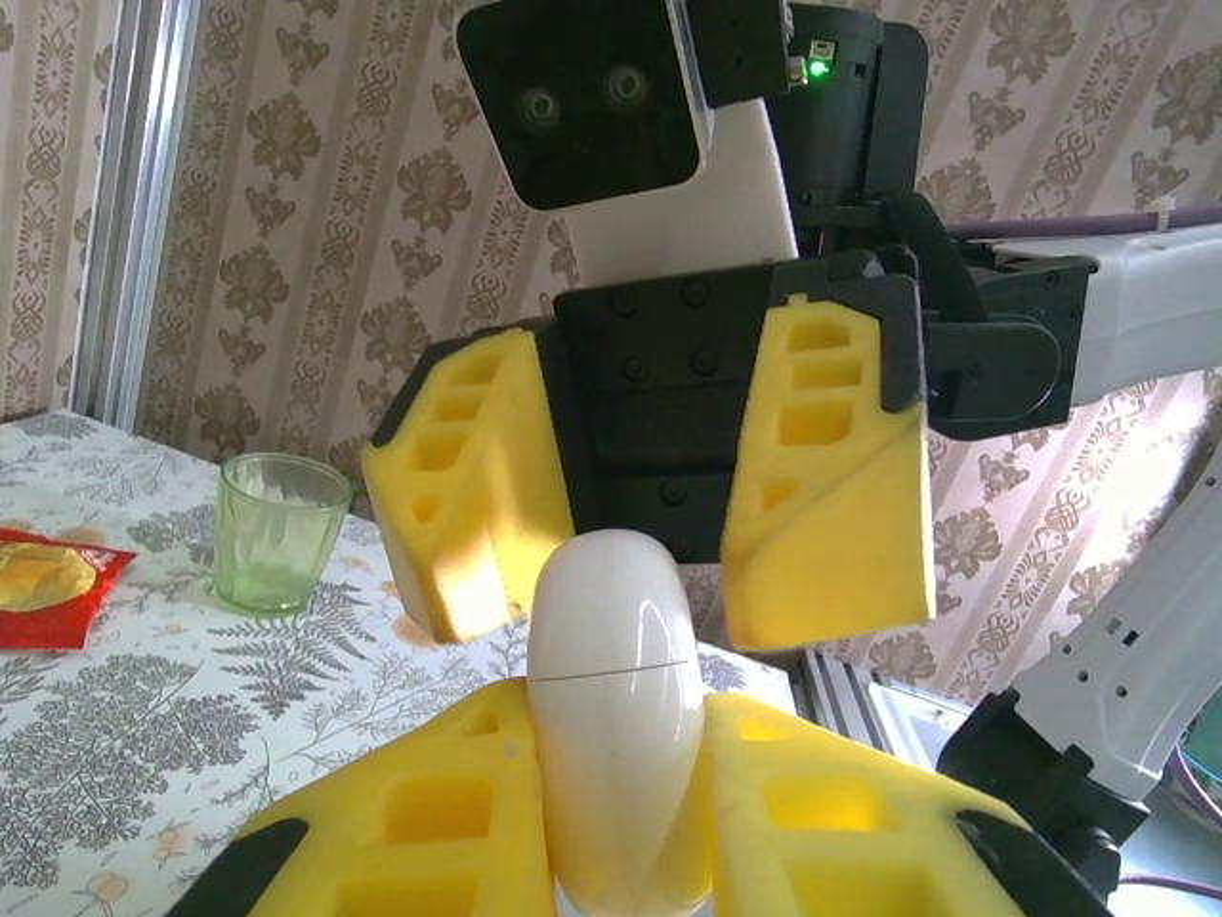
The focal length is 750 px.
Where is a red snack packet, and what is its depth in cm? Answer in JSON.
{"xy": [58, 583], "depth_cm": 43.2}
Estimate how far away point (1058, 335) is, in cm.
25.0
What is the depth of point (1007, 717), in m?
0.398
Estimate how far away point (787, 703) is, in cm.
62.7
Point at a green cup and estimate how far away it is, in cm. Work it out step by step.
Pixel: (277, 574)
Edges: (274, 614), (289, 454)
Apparent size = √((289 − 274)² + (614 − 454)²) = 161 px
Actual size ≈ 11.1 cm
Depth = focal length × actual size / apparent size = 750 × 11.1 / 161 = 51.7 cm
